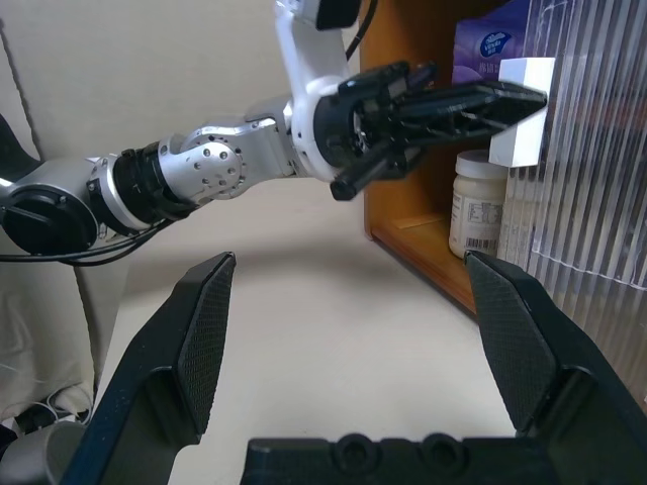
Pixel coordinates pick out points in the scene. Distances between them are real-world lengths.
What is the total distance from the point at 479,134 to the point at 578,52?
56 millimetres

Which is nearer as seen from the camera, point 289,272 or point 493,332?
point 493,332

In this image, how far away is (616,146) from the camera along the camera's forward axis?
174mm

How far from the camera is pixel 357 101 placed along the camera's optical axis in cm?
21.5

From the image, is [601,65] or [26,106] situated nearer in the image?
[601,65]

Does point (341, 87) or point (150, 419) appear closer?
point (150, 419)

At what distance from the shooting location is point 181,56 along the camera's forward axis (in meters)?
0.81

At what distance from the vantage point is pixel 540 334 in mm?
72

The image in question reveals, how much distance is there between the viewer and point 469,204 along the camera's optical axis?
1.006 feet

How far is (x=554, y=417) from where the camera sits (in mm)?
71

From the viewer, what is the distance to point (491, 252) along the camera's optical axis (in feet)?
1.06

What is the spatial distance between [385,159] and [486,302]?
0.438 feet

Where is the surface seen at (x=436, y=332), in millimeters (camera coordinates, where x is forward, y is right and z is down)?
(290, 86, 67)

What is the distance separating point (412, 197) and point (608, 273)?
234 mm

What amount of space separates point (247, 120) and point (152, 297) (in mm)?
190

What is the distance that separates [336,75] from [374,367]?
7.41 inches

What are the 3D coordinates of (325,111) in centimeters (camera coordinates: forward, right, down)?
(23.0, 0.4, -7.5)

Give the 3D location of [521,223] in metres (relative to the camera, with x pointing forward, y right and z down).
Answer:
(0.231, 0.118, -0.010)

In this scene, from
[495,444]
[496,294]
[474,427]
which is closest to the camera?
[495,444]

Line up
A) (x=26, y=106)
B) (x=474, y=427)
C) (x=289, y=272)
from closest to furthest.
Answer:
(x=474, y=427) → (x=289, y=272) → (x=26, y=106)

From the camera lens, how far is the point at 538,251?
22.2 centimetres

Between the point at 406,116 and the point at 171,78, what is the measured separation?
2.502ft

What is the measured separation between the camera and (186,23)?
0.80 metres
